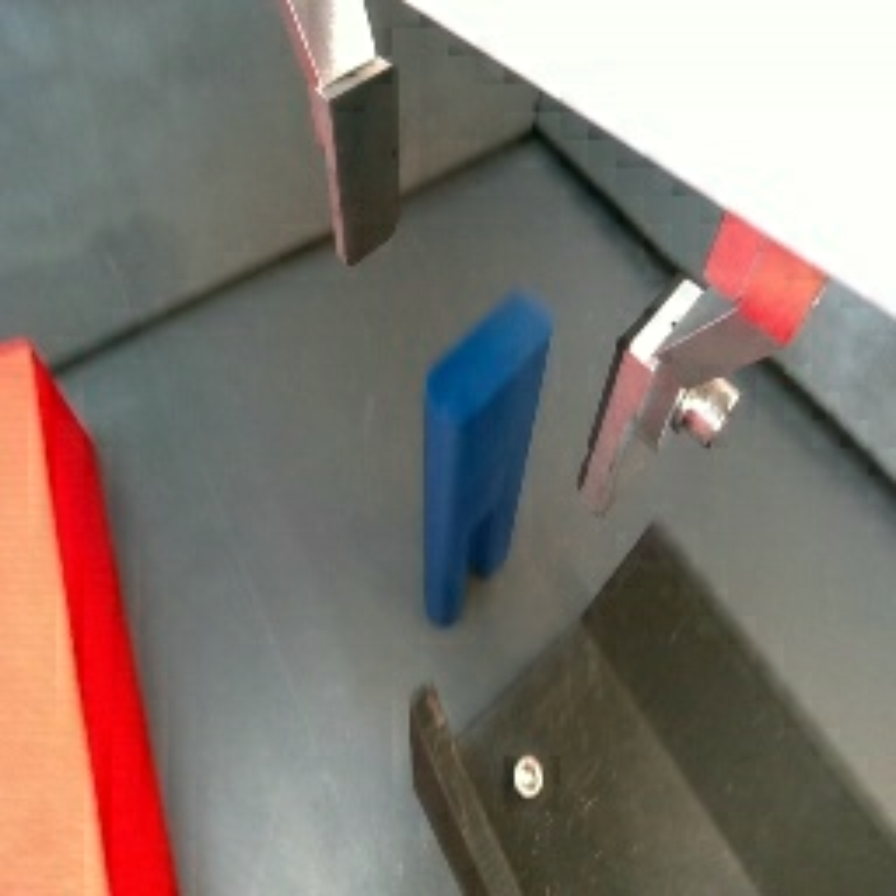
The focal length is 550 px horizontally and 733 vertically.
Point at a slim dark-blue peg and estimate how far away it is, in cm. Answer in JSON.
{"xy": [481, 456], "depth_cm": 15.3}
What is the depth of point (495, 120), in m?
0.339
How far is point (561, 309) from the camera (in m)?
0.293
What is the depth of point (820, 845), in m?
0.161
